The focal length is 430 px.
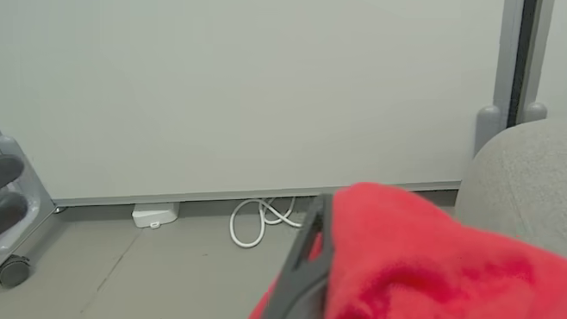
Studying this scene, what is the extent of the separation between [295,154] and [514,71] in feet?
1.403

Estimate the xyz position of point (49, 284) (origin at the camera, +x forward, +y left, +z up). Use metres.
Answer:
(0.885, 0.463, -0.249)

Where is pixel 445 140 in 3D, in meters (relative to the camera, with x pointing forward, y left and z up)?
(0.760, -0.304, 0.038)

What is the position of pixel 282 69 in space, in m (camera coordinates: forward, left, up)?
(0.746, 0.001, 0.155)

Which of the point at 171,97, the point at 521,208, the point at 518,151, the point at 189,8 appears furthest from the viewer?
the point at 171,97

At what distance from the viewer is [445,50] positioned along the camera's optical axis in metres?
0.673

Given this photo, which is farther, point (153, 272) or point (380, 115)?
point (153, 272)

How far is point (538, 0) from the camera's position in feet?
1.995

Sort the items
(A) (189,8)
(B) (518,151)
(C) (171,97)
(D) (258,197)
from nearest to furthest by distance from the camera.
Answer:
1. (B) (518,151)
2. (A) (189,8)
3. (C) (171,97)
4. (D) (258,197)

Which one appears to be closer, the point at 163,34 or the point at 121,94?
the point at 163,34

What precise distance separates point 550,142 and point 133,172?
790mm

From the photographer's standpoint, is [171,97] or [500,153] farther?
[171,97]

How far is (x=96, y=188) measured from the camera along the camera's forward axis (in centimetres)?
97.2

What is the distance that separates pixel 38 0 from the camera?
76.0cm

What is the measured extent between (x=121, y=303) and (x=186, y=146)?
317 millimetres

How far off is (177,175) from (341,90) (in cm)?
39.2

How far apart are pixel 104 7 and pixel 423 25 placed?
0.522m

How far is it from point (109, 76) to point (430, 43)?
0.568m

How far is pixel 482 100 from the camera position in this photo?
2.314 feet

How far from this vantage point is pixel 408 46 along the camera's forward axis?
683 mm

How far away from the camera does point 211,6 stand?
0.711 meters

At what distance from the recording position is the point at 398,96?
2.398ft

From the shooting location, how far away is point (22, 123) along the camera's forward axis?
0.910 meters
